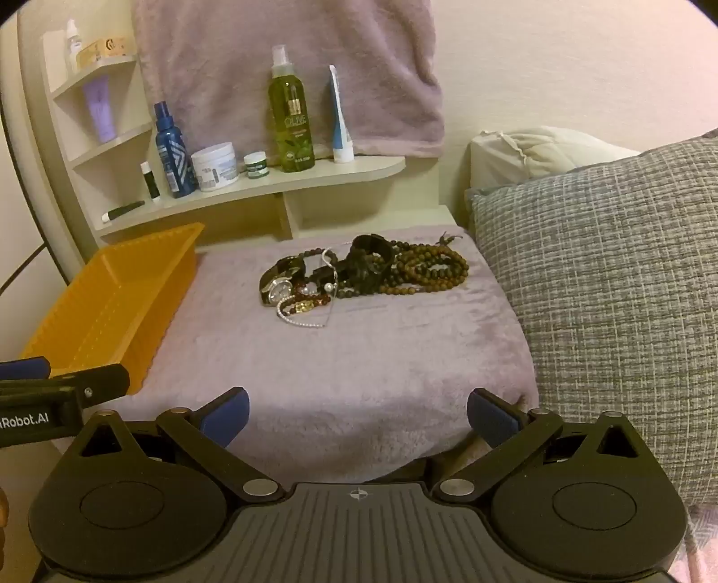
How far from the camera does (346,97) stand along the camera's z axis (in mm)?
390

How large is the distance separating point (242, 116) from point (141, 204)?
0.23 m

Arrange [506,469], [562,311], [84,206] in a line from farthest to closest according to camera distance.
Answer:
[84,206], [562,311], [506,469]

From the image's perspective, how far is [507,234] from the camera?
13.41 inches

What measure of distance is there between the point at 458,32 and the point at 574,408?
51.3 cm

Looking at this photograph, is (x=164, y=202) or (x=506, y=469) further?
(x=164, y=202)

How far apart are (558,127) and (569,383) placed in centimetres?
45.1

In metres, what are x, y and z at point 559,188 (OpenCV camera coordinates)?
(0.219, -0.130, 0.296)

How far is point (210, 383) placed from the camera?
0.28 metres

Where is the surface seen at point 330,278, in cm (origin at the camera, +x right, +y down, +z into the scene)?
(-3.0, -3.3, 36.9)

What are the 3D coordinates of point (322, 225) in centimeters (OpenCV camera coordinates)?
(-5.3, -12.9, 50.2)

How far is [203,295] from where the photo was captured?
15.29 inches

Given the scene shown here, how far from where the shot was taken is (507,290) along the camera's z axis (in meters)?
0.33

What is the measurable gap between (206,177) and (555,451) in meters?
0.47

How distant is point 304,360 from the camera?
0.29m

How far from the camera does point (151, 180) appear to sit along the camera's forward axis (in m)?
0.42

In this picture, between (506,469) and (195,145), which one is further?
(195,145)

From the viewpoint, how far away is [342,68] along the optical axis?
1.186 ft

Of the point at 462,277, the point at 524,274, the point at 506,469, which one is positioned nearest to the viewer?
the point at 506,469

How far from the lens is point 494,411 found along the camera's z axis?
0.345 ft

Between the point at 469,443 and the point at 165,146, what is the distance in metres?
0.52

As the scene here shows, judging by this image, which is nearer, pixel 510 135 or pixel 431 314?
pixel 431 314

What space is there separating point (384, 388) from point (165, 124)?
0.45m
